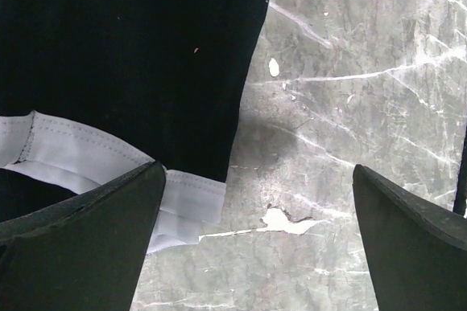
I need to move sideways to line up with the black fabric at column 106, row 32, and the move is 2 in to the left.
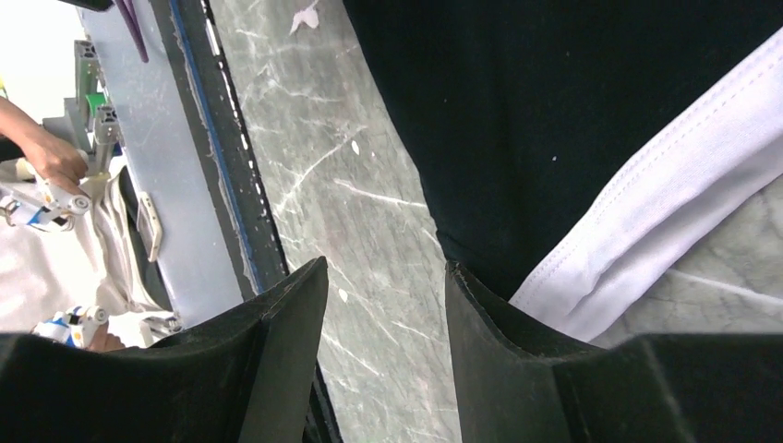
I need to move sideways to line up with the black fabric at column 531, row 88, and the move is 2 in to the right.
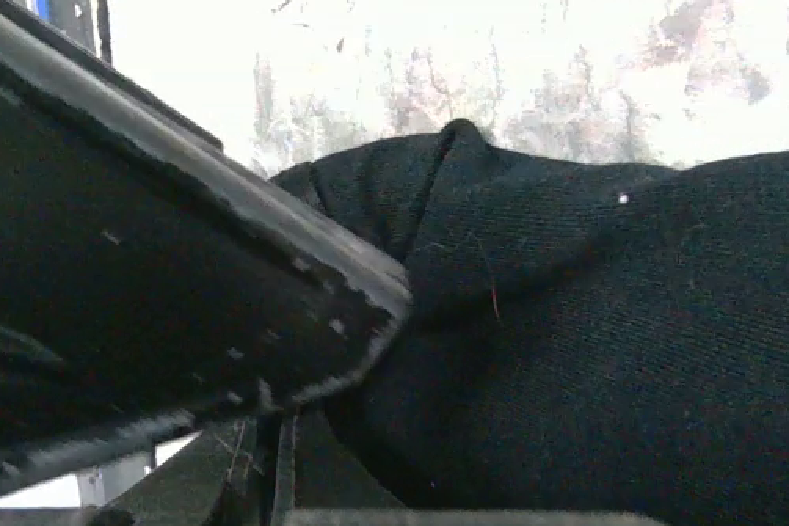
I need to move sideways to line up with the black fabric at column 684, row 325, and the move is 2 in to the right.
